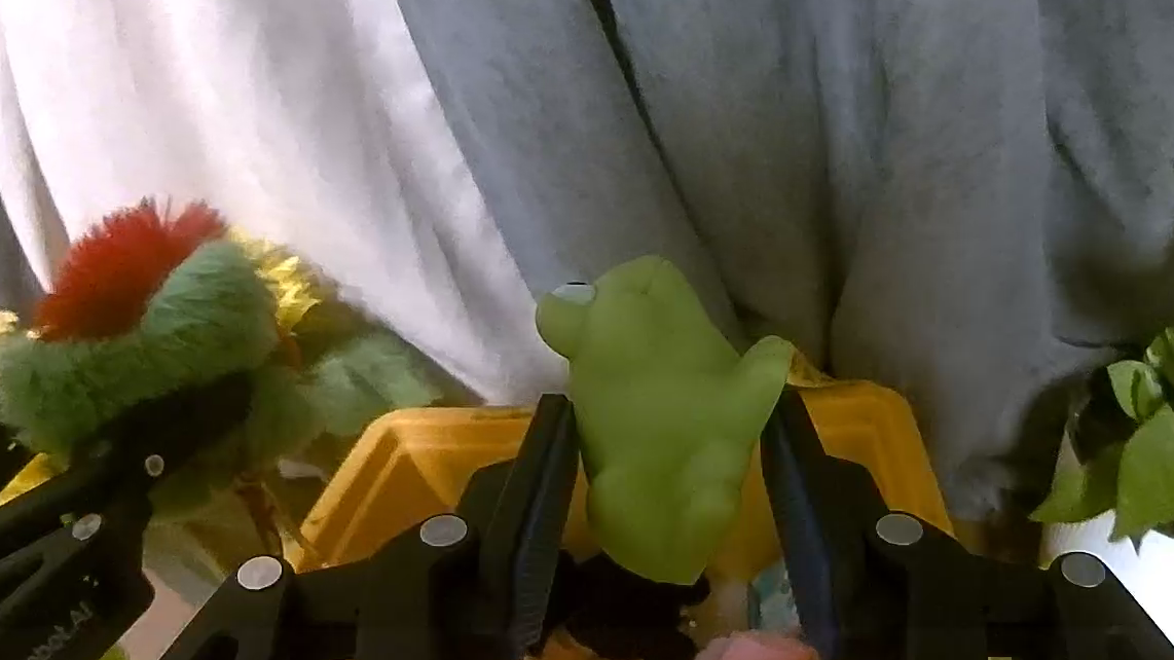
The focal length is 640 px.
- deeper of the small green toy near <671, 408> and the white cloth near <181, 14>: the white cloth
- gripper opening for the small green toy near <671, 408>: 3.6cm
